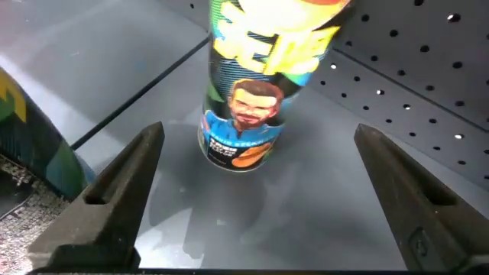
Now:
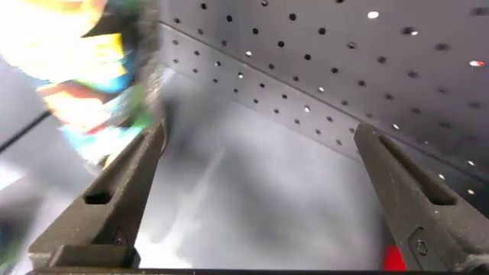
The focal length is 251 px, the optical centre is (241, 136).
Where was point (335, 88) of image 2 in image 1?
[450, 87]
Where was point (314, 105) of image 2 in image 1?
[415, 104]
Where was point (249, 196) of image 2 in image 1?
[332, 196]
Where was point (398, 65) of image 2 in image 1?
out of view
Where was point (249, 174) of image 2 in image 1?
[332, 173]
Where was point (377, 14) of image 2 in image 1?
out of view
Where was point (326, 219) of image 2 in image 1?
hidden
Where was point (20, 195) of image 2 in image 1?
hidden
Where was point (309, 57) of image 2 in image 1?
[423, 49]
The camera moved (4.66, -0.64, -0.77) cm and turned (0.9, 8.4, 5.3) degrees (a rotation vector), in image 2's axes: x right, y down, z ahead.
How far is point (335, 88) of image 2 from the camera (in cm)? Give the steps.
In image 1: (450, 87)
Lens distortion: small
With the camera's turn undone = (450, 87) rotated by (-0.9, -8.4, -5.3) degrees = (389, 80)
Shift in x = 389 - 335 = 54 px
Pixels from centre = 389 - 241 = 148 px
Depth = (focal length × move right - pixels from centre × move ahead) / shift = (251 × 4.66 - 148 × (-0.77)) / 54 = (1169.66 - (-113.96)) / 54 = 1283.62 / 54 = 23.8 cm
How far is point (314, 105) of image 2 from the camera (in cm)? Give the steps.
In image 1: (415, 104)
Lens distortion: small
With the camera's turn undone = (415, 104) rotated by (-0.9, -8.4, -5.3) degrees = (362, 97)
Shift in x = 362 - 314 = 48 px
Pixels from centre = 362 - 241 = 121 px
Depth = (focal length × move right - pixels from centre × move ahead) / shift = (251 × 4.66 - 121 × (-0.77)) / 48 = (1169.66 - (-93.17)) / 48 = 1262.83 / 48 = 26.3 cm
